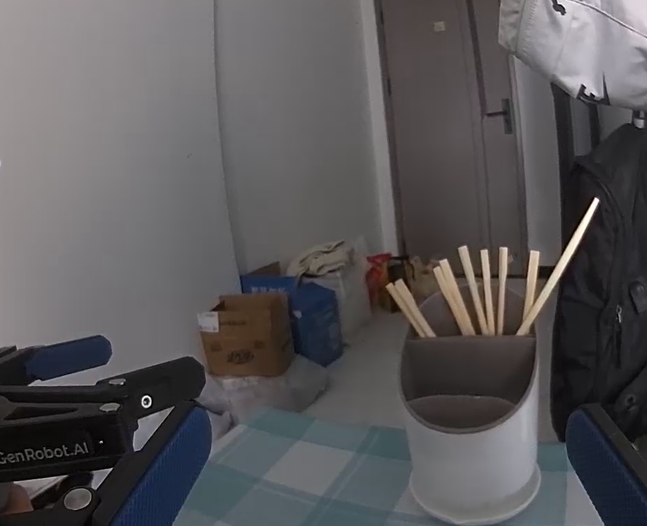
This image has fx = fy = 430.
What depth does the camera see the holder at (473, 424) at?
0.28 metres.
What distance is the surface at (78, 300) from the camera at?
Somewhere near 1.03 metres.
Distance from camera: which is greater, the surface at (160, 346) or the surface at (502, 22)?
The surface at (160, 346) is farther.
